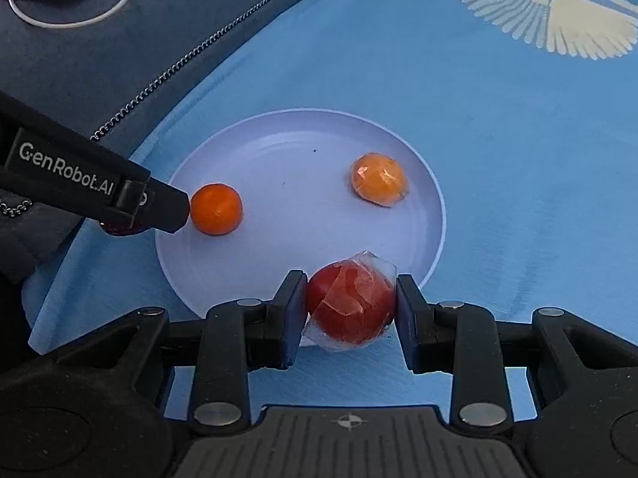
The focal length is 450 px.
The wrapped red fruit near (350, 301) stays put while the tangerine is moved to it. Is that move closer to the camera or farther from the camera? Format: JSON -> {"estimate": "closer"}
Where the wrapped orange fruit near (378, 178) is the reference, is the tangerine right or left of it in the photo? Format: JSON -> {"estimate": "left"}
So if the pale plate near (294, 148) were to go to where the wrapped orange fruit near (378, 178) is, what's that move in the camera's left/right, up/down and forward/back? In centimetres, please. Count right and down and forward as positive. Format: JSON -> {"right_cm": 6.5, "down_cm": 2.4, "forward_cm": -4.3}
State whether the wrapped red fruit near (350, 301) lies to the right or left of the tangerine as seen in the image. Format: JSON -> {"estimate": "right"}
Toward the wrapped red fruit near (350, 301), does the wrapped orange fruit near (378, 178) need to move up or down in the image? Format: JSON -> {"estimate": "down"}
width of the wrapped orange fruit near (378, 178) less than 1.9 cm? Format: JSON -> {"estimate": false}
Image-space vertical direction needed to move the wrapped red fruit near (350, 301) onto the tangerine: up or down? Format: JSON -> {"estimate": "up"}
